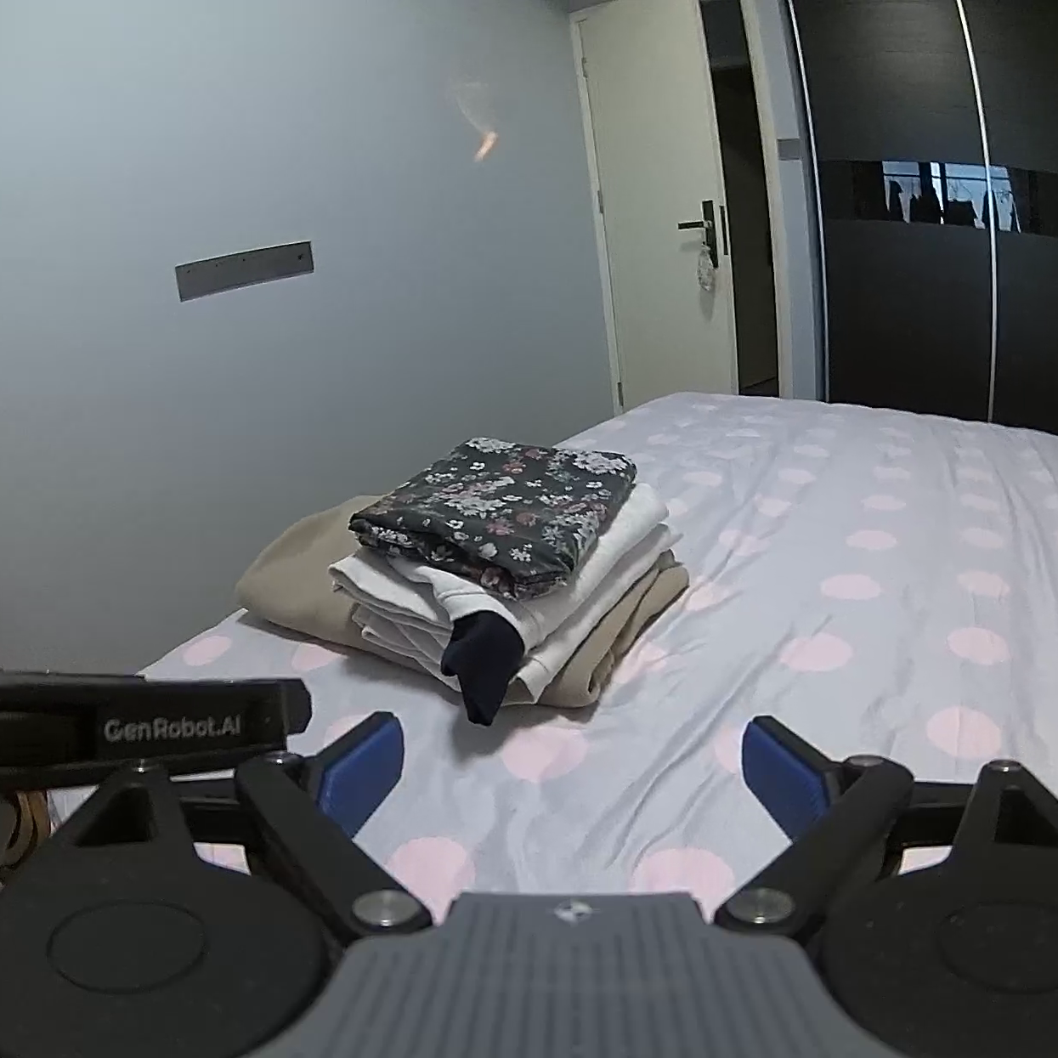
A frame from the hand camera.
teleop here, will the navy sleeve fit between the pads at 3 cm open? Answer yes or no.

no

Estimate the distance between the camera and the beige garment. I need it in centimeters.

73.7

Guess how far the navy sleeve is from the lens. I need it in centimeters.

48.7

